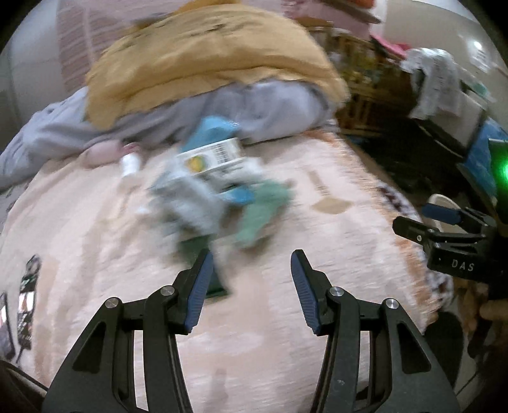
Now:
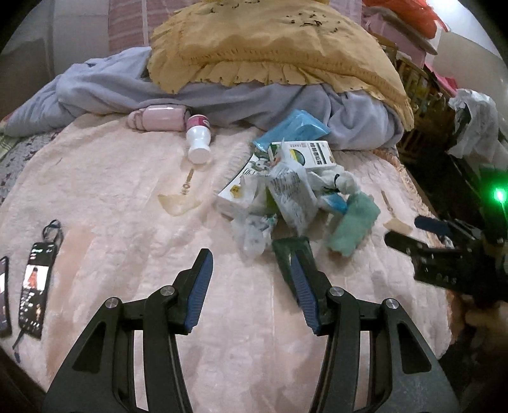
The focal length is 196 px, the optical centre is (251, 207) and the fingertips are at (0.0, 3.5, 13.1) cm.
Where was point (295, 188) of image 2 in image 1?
[185, 192]
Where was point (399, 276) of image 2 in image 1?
[330, 258]
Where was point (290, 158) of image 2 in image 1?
[179, 166]
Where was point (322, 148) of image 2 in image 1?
[228, 146]
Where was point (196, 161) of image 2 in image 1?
[128, 185]
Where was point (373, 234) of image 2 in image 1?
[293, 219]
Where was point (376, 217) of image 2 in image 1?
[287, 201]
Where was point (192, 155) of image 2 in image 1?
[123, 182]
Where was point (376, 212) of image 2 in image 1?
[284, 197]
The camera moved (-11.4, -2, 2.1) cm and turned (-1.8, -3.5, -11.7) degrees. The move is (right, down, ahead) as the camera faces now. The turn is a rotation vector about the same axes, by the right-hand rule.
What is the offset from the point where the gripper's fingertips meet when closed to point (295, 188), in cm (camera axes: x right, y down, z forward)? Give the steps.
In image 1: (185, 192)
Lens distortion: small
Without the rotation = (185, 192) rotated by (1.8, 3.5, 11.7) degrees = (203, 174)
Disparity in x = 203 - 295 = -92 px
Pixels from centre = 203 - 251 = -48 px
Depth = (focal length * move right - pixels from centre * move ahead) / disparity = (196 * (-11.4) - (-48) * 2.1) / (-92) = (-2234.4 - (-100.8)) / (-92) = -2133.6 / (-92) = 23.2 cm
Right of the camera ~ 5.4 cm
Down from the camera ~ -2.3 cm
From the fingertips = (right, down, depth) - fingertips = (5.4, -2.3, 23.2) - (0.0, 3.5, 13.1) = (5.4, -5.8, 10.1) cm
Between the fingers? no
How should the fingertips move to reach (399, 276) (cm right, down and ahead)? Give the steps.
In image 1: (330, 258)
Lens distortion: too large to triangulate
Estimated depth ~ 21.6 cm
Right of the camera ~ 22.0 cm
Down from the camera ~ 10.2 cm
From the fingertips = (right, down, depth) - fingertips = (22.0, 10.2, 21.6) - (0.0, 3.5, 13.1) = (22.0, 6.7, 8.5) cm
Between the fingers? no
